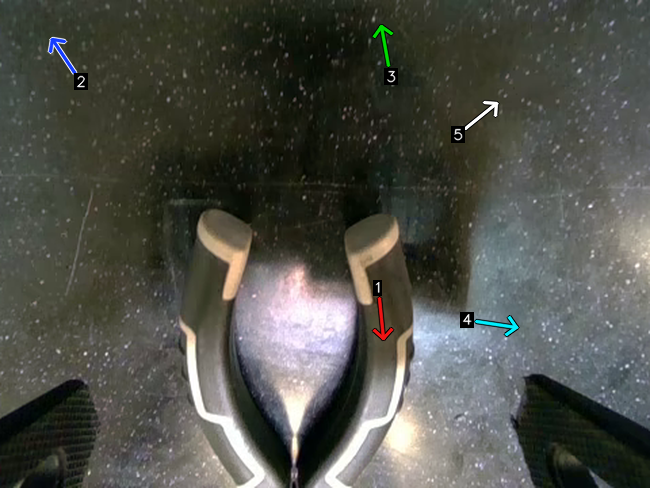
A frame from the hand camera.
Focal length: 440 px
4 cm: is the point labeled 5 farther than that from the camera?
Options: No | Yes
Yes
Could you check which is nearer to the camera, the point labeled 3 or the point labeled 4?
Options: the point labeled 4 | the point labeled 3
the point labeled 3
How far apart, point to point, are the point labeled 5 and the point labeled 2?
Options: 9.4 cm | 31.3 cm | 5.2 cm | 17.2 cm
9.4 cm
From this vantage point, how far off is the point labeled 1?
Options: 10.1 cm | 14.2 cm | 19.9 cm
10.1 cm
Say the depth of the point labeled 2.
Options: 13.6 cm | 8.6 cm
8.6 cm
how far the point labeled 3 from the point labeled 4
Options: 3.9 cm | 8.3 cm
8.3 cm
